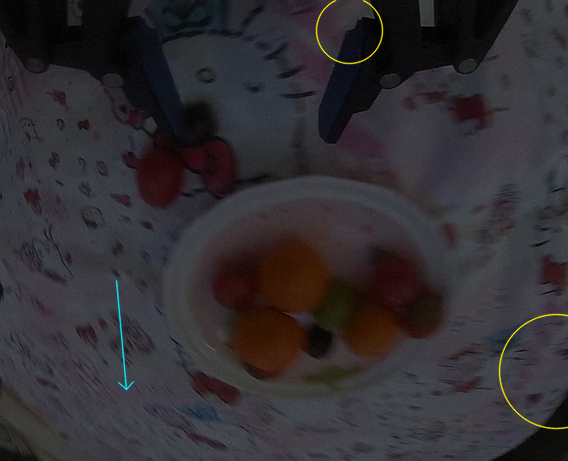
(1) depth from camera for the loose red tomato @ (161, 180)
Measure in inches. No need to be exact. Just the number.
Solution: 5
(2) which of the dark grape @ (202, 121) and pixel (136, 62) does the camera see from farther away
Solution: dark grape @ (202, 121)
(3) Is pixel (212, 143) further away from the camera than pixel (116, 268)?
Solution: no
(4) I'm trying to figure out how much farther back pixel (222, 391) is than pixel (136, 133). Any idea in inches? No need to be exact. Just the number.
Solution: 4
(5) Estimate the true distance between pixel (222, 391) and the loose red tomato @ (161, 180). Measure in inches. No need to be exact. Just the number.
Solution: 8
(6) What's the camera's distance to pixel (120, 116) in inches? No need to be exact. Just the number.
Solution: 5
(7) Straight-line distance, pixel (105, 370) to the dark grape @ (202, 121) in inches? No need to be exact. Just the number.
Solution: 11
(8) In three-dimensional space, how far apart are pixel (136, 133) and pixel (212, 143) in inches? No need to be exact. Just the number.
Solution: 2
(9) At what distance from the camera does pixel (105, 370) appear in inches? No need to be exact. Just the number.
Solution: 9
